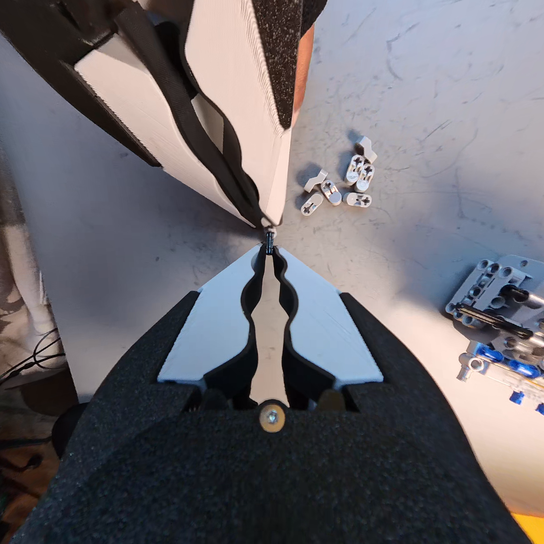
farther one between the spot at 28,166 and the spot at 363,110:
the spot at 28,166
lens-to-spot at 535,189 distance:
5 inches
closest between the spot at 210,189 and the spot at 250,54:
the spot at 250,54
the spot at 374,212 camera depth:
6 inches
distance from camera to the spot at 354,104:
5 inches
